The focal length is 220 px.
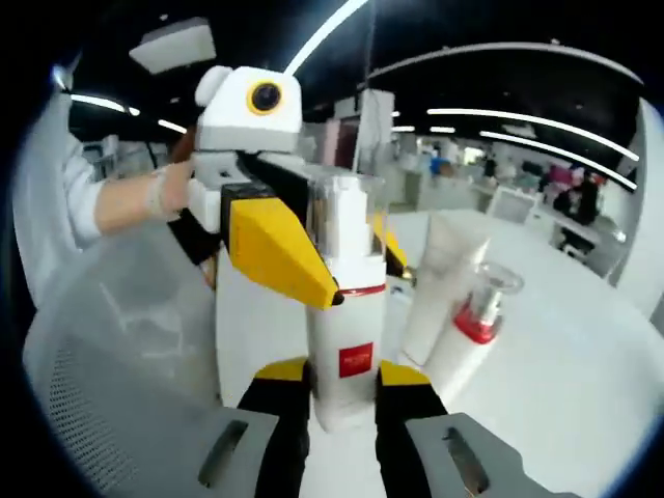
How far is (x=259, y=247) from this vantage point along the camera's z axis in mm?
72

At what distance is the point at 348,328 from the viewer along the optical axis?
84mm

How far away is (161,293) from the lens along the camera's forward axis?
0.217 metres

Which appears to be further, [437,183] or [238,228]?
[437,183]

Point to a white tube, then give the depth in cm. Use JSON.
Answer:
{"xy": [441, 285], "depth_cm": 17.4}

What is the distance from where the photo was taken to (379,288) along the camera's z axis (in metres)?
0.085

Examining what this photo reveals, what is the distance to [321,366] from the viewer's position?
0.087 meters

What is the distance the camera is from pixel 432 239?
0.178 meters

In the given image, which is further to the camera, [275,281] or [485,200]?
[485,200]

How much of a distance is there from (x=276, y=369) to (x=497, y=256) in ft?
2.139

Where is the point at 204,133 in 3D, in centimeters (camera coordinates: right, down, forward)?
(-9.0, -7.9, 10.2)

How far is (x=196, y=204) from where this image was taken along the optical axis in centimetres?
9.0

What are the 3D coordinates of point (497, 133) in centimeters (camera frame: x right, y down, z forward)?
(297.8, -243.4, 301.0)

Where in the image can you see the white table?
[581,375]

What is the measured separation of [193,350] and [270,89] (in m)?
0.305

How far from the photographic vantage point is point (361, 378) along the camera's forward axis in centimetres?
8.9

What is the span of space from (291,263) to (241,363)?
238mm

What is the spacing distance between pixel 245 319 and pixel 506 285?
0.330m

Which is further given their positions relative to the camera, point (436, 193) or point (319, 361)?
point (436, 193)
